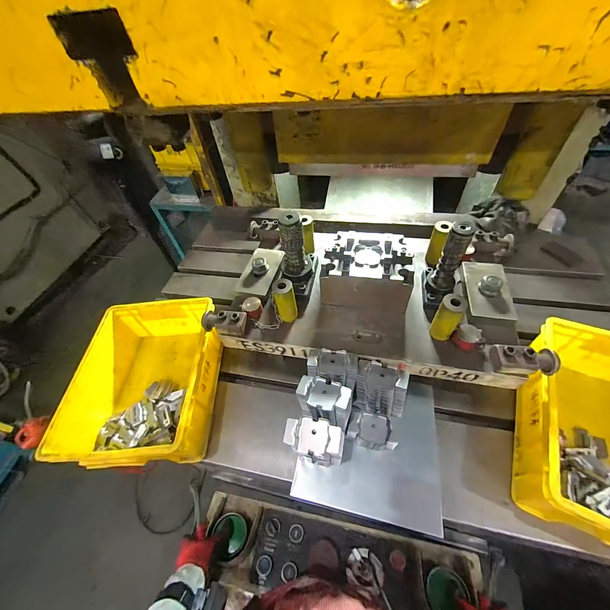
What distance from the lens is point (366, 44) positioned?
0.119 m

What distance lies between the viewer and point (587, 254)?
0.879 m

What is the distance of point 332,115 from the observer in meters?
0.313

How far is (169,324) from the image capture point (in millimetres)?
769

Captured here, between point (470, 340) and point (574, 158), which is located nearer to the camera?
point (470, 340)

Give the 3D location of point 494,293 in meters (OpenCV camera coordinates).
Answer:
(0.377, -0.023, 0.559)

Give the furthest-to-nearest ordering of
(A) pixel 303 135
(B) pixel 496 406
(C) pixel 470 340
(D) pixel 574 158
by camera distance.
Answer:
(D) pixel 574 158 → (B) pixel 496 406 → (C) pixel 470 340 → (A) pixel 303 135

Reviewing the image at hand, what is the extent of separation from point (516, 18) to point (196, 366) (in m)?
0.596

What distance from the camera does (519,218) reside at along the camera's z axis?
80.0cm

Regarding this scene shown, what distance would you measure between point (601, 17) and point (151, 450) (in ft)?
2.099

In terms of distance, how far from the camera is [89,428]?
0.596 meters

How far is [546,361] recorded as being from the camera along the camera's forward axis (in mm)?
476

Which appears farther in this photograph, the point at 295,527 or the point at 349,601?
the point at 295,527

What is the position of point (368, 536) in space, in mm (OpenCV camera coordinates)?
(132, 484, 585)

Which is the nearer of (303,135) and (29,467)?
(303,135)

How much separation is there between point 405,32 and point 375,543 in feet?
2.498

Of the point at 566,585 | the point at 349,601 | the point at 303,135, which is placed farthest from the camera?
the point at 566,585

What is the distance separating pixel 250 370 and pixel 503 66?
2.160ft

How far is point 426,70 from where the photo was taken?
0.399 feet

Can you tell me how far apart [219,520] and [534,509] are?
23.36 inches

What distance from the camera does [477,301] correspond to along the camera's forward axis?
0.566 meters

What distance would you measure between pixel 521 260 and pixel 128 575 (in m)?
2.085

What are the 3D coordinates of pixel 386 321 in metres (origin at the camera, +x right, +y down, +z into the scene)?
(0.171, 0.035, 0.588)
